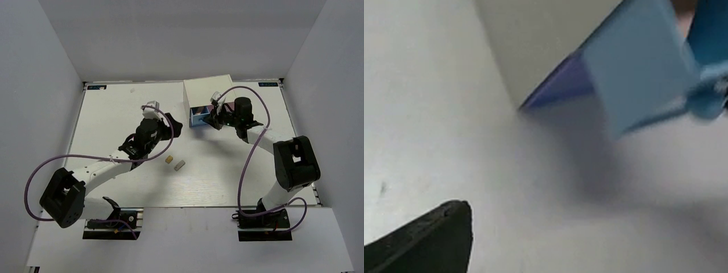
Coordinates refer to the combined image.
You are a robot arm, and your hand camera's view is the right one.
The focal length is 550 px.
So how far away from us is the drawer at pixel 663,58 in this picture? 23.5 centimetres
Between point 550,197 and point 676,39, what's closest to the camera? point 676,39
What's the depth of point 493,88 in this frame? 35.8 centimetres
Given point 587,128 and point 509,244, return the one closer to the camera. point 509,244
